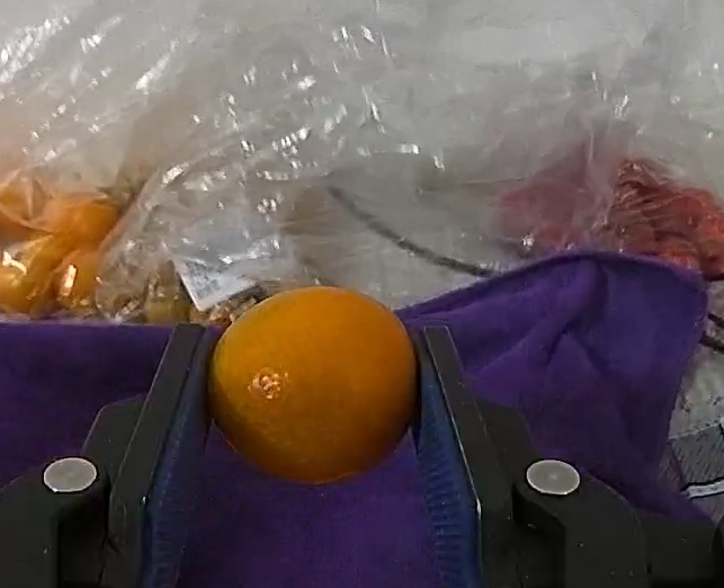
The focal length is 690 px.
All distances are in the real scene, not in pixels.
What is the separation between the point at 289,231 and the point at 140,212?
75 mm

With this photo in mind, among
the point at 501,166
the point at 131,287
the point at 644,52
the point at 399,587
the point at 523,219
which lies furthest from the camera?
the point at 131,287

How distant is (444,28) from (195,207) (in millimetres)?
133

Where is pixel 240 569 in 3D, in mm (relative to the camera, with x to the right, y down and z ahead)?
(-40, 98, 229)

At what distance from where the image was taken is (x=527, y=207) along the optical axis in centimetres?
27.6

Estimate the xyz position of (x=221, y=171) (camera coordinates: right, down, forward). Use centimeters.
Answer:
(-6.0, -5.1, 28.7)

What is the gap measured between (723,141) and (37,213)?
0.353m

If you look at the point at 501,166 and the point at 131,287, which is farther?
the point at 131,287

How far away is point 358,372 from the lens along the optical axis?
0.105 m

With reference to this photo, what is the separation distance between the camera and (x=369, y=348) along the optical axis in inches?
4.23

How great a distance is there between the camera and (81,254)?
12.93 inches

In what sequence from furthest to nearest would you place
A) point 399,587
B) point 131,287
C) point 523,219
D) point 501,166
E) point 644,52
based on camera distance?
point 131,287, point 523,219, point 501,166, point 399,587, point 644,52

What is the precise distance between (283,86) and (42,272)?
0.155 metres

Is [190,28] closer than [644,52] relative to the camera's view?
No

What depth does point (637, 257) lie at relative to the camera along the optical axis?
0.256 meters

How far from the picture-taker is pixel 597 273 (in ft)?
0.877

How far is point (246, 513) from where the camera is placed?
9.67 inches

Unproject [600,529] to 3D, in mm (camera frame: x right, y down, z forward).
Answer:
(27, 27, 72)

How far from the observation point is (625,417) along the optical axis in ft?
0.773

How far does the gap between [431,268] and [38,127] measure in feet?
0.677

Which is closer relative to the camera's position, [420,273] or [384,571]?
[384,571]

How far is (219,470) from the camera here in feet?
0.851

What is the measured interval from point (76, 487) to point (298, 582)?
168 millimetres
